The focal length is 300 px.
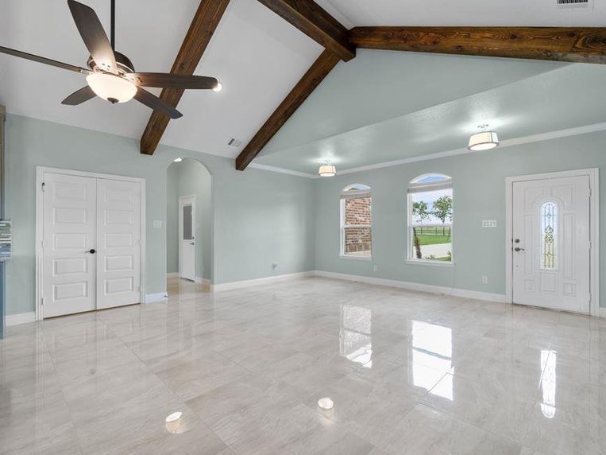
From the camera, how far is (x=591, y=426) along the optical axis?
1993 mm

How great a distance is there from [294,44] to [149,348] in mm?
4165

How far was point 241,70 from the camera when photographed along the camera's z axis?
4.30 metres

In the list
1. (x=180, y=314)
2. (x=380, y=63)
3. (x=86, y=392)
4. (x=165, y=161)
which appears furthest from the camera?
(x=165, y=161)

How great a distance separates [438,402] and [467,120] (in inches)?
141

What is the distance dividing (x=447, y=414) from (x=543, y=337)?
2.33 m

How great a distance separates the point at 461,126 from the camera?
4385 millimetres

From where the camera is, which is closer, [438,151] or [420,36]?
[420,36]

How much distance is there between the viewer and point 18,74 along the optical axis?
144 inches

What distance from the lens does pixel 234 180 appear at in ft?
21.5

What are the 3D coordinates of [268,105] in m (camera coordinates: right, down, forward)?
(-0.60, -2.08, 5.12)

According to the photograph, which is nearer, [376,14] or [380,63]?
[376,14]

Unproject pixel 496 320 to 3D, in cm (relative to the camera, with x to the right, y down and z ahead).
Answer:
(270, 129, 424)

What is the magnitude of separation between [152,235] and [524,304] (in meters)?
6.47

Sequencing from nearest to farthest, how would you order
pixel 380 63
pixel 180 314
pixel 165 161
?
pixel 380 63 → pixel 180 314 → pixel 165 161

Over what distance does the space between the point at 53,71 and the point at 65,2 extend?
0.96m

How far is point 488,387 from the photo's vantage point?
8.09 ft

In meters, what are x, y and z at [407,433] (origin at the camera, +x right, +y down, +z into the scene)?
(0.66, 1.30, 1.92)

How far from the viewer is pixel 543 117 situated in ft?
13.2

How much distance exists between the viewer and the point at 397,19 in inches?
125

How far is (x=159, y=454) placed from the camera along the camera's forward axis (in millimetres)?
1741

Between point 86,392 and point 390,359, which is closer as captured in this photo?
point 86,392

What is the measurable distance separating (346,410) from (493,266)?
14.5ft
